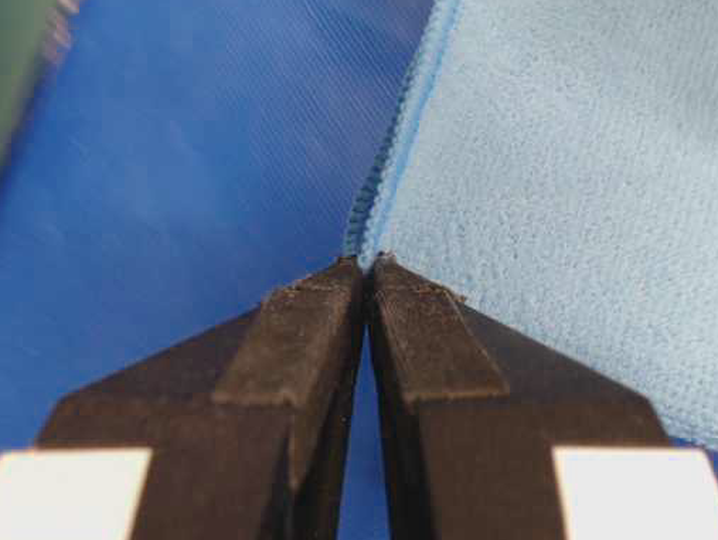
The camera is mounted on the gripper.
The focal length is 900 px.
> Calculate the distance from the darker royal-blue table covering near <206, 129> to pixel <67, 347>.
Around 2.3 inches.
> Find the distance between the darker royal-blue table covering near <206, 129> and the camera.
Around 8.1 inches.
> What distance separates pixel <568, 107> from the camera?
Around 7.2 inches.
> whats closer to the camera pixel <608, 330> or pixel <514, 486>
Pixel <514, 486>.
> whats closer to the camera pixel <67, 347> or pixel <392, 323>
Pixel <392, 323>.
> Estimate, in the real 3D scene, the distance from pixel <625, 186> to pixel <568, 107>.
Around 0.8 inches.
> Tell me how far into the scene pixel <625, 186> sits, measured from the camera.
Around 7.1 inches.
